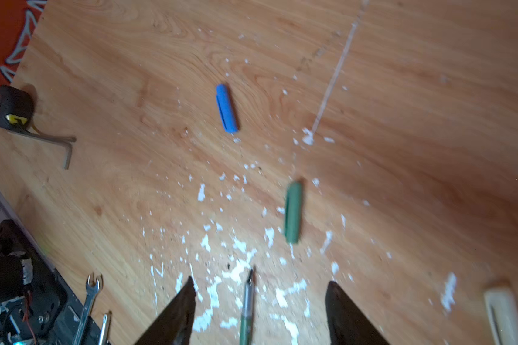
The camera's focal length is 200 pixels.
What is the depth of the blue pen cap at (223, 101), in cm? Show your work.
Physical span ≈ 5.8 cm
Endpoints: (219, 84), (232, 132)
Apparent span = √((232 − 219)² + (132 − 84)²) = 50 px
Depth = focal length × physical span / apparent span = 200 × 5.8 / 50 = 23.2 cm
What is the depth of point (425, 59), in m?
0.193
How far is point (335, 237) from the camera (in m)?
0.202
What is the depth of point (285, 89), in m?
0.232
